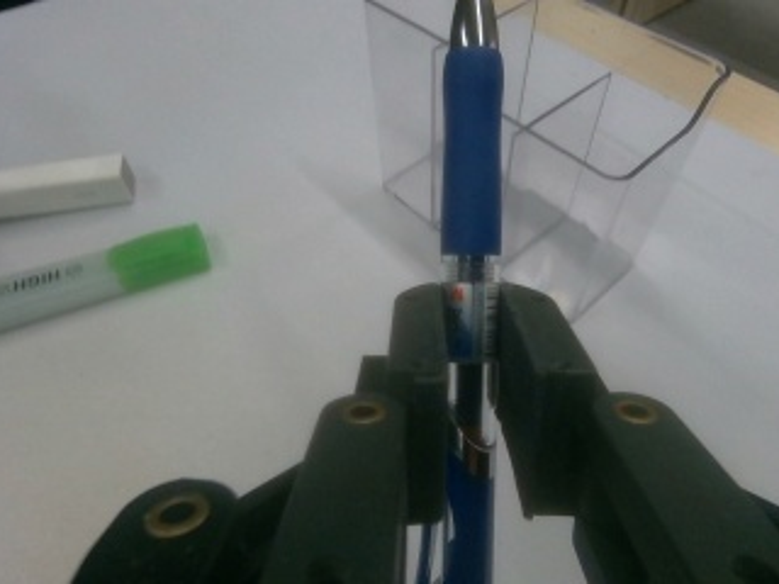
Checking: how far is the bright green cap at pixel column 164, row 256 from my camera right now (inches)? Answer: About 9.6 in.
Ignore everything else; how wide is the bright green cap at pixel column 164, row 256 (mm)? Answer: About 23 mm.
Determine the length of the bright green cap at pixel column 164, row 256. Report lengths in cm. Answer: About 4.0 cm.
